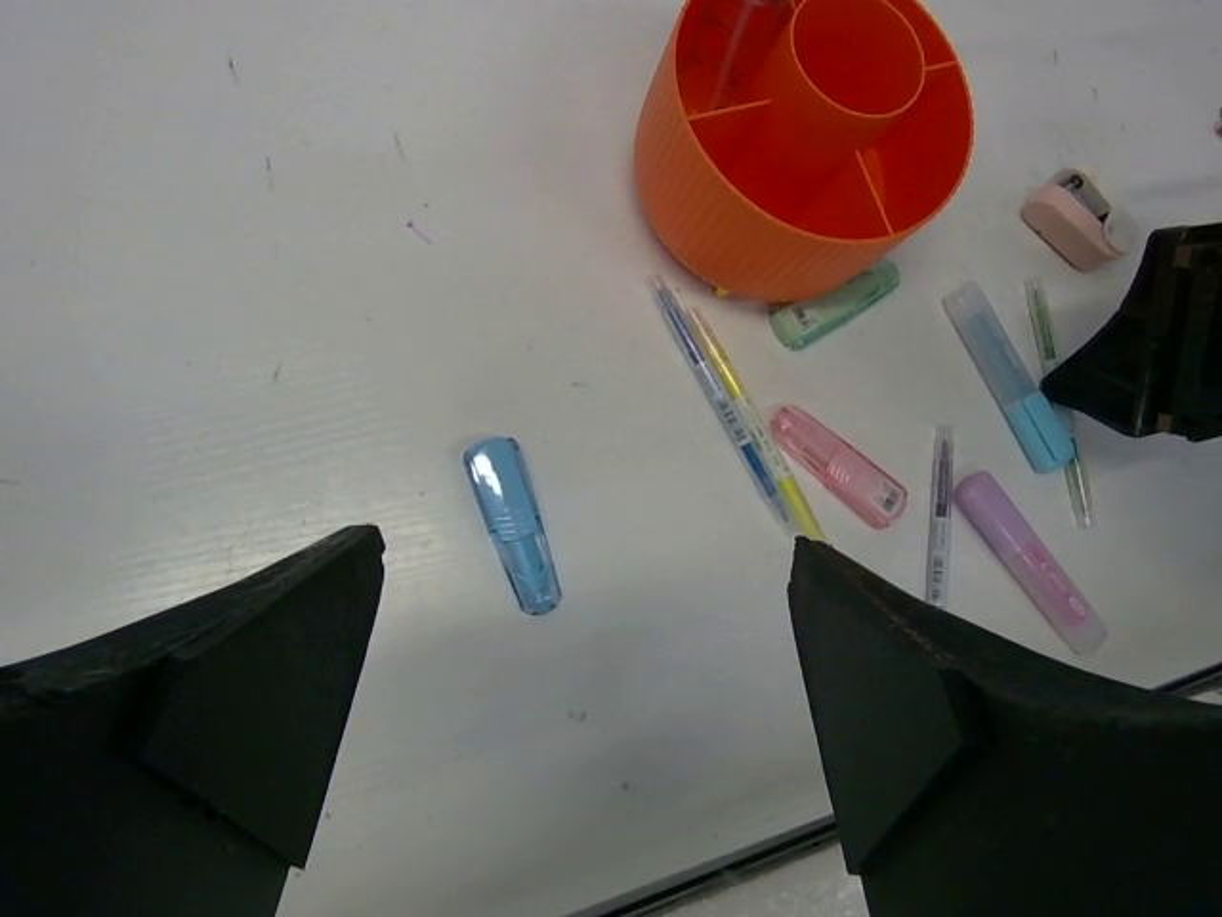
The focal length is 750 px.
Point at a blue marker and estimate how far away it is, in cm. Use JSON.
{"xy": [514, 524], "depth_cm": 34.8}
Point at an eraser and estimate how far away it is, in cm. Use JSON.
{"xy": [1072, 214], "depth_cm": 44.3}
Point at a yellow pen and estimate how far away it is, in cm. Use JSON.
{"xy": [724, 369], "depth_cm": 39.4}
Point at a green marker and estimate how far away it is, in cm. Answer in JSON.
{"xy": [835, 306], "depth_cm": 40.8}
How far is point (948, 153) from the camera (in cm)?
35.3
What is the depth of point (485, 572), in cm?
35.2
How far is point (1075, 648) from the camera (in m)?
0.41
